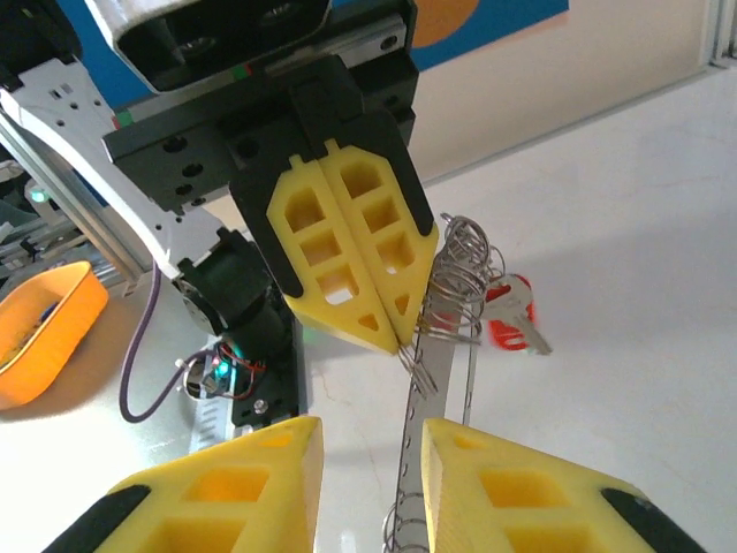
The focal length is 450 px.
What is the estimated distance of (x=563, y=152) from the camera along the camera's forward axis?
24.27 inches

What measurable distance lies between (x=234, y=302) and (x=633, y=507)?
394 millimetres

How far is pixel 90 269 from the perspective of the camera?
69.5cm

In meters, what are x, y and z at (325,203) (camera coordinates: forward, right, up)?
(0.128, -0.012, 0.021)

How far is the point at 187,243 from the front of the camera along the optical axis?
408 mm

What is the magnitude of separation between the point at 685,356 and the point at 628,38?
1.876ft

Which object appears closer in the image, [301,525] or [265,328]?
[301,525]

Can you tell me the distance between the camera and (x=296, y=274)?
5.01 inches

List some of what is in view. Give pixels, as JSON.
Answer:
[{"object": "keyring", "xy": [461, 271]}, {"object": "red-tagged key", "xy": [513, 326]}]

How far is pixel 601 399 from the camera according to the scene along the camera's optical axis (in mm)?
347

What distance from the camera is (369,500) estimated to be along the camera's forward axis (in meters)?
0.350

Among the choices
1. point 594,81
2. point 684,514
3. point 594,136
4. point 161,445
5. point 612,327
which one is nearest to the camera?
point 684,514

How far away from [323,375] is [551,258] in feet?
0.878

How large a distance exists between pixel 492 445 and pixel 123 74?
65.6 centimetres

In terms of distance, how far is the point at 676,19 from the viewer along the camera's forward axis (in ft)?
2.250

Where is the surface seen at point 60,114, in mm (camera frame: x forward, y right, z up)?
(362, -247, 131)

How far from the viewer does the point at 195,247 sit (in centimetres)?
41.1

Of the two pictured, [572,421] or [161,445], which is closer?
[572,421]
